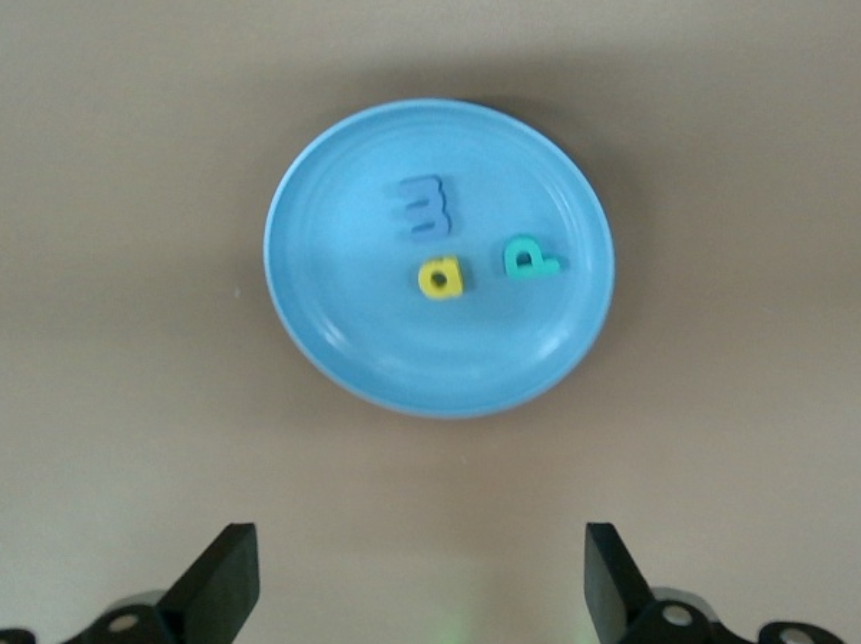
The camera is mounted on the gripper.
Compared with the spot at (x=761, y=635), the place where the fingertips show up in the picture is higher.
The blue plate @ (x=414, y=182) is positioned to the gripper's left.
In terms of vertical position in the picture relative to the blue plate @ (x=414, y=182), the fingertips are further down.
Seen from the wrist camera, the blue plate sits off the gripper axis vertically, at 13 cm up.
